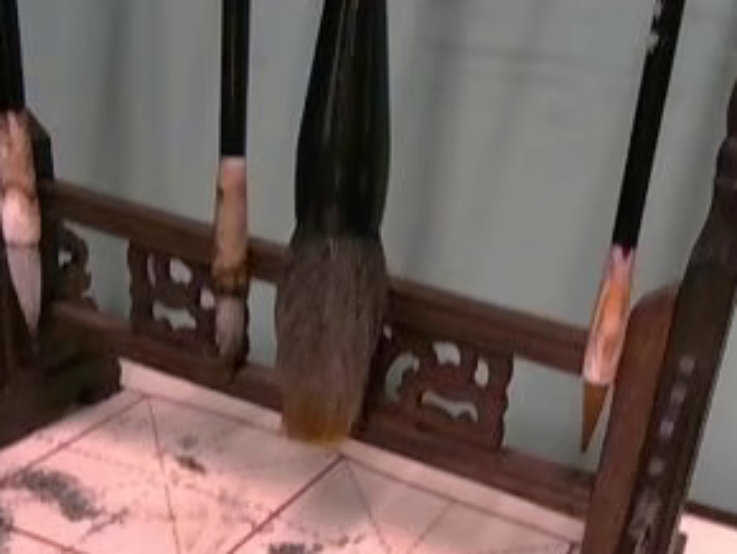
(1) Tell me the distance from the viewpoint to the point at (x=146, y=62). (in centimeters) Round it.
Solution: 44 centimeters
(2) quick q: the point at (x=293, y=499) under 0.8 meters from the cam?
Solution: yes
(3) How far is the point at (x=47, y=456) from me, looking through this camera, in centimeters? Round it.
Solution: 39 centimeters
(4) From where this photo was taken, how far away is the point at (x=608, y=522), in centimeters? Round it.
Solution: 27 centimeters
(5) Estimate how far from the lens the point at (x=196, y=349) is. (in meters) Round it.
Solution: 0.35 meters
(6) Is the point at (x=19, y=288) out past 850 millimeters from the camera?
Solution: no
